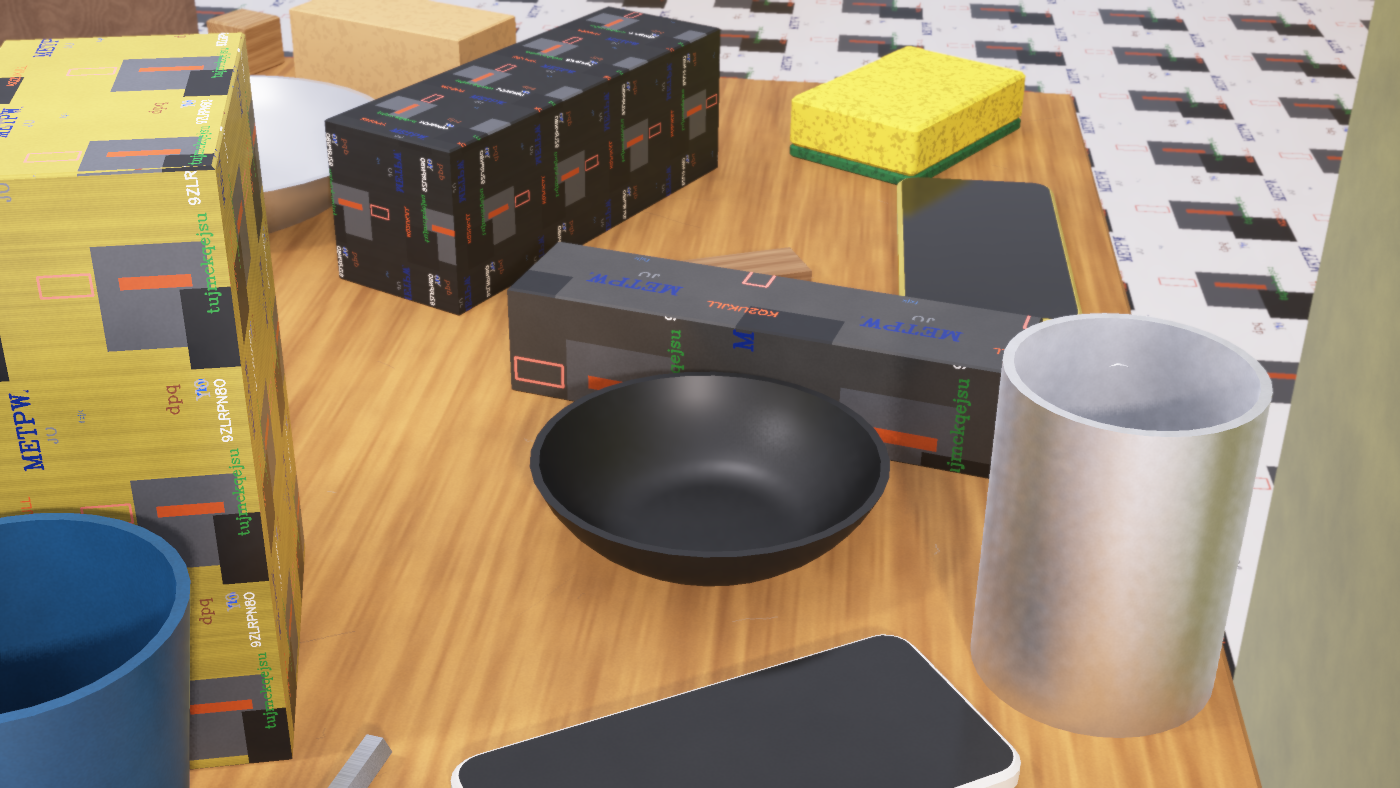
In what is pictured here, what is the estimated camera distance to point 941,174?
84.8 cm

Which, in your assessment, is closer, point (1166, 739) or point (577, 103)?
point (1166, 739)

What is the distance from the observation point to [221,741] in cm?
45.1

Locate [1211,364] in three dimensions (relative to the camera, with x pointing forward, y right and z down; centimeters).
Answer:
(47.6, 14.4, -0.8)

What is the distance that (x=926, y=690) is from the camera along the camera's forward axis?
18.75 inches

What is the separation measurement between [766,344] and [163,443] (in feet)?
0.805

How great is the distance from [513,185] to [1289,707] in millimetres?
596

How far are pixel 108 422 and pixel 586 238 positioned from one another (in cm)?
38.2

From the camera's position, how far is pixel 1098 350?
1.607 feet

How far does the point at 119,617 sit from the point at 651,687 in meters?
0.154

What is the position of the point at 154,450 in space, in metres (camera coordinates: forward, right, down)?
(0.407, -0.131, 0.014)

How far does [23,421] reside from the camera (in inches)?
15.66

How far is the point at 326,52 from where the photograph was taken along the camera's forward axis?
87.3 centimetres

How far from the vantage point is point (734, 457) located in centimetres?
58.7

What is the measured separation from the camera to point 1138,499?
1.426 feet

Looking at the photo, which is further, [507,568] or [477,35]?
[477,35]

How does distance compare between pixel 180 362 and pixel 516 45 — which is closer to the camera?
pixel 180 362
